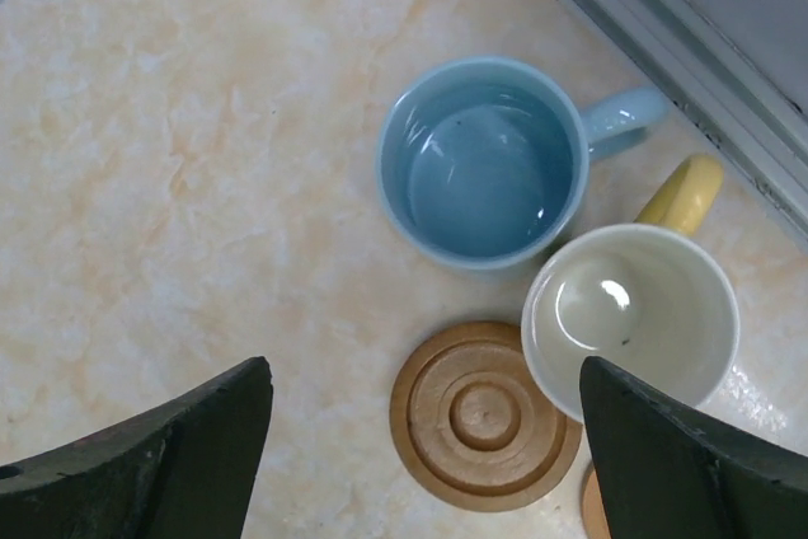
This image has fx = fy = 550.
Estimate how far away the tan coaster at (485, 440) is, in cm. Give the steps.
True size: about 11.0 cm
Opposite edges: (425, 340), (529, 502)
Size in the image = sqrt((529 - 425)^2 + (502 - 340)^2) = 193 px
Depth = focal length * true size / size in the image = 550 * 11.0 / 193 = 31.3 cm
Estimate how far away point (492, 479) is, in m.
0.319
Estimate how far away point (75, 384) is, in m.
0.365
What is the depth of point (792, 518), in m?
0.062
